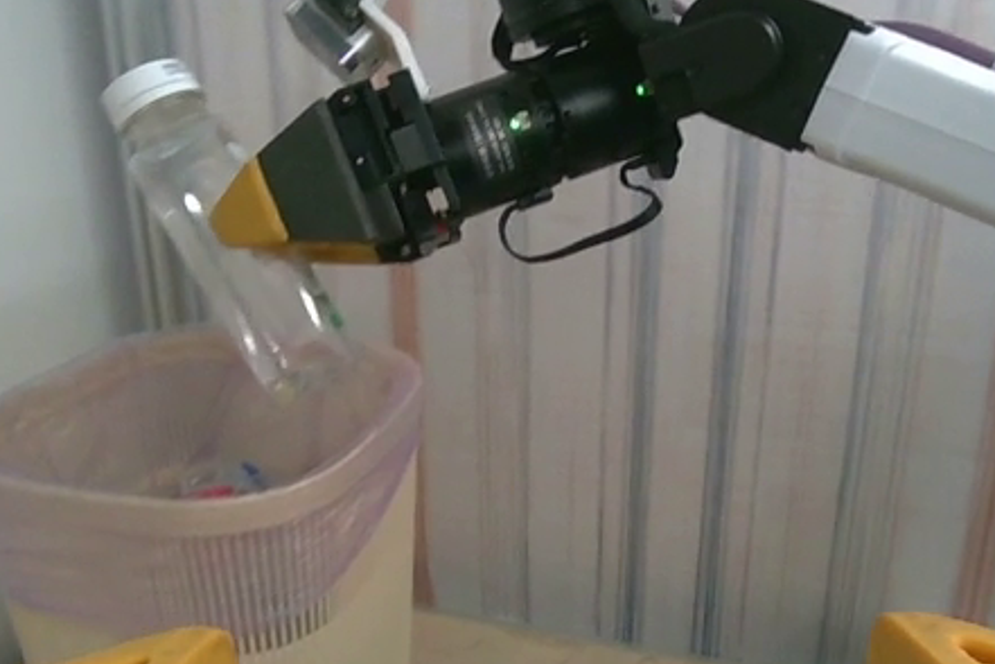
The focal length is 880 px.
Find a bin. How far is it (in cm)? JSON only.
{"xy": [82, 459], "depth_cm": 60.8}
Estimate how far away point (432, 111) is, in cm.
38.1
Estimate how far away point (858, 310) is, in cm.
71.6
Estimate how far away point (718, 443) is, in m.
0.782
